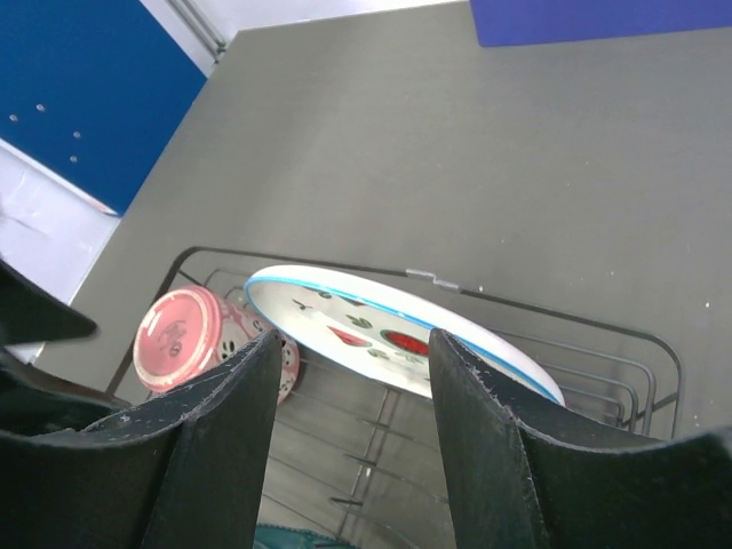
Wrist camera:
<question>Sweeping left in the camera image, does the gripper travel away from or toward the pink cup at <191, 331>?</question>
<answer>toward</answer>
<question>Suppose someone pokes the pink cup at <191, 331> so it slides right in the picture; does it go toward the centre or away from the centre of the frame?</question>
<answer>toward the centre</answer>
